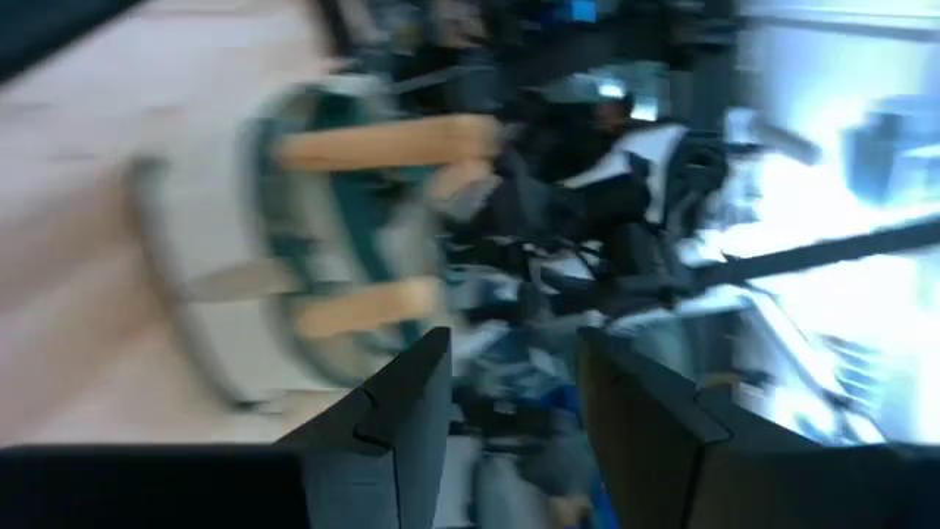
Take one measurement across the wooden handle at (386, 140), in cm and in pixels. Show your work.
Physical span ≈ 1.9 cm
Opposite edges: (385, 124), (390, 166)
Apparent span = √((390 − 385)² + (166 − 124)²) = 42 px
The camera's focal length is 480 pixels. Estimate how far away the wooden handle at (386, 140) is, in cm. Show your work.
Distance = focal length × physical span ÷ apparent span = 480 × 1.9 ÷ 42 = 21.7 cm
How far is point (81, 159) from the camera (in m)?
0.247
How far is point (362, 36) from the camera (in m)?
0.632
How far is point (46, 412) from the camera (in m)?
0.208
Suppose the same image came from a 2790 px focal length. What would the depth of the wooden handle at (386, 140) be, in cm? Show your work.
Distance = focal length × physical span ÷ apparent span = 2790 × 1.9 ÷ 42 = 126.2 cm
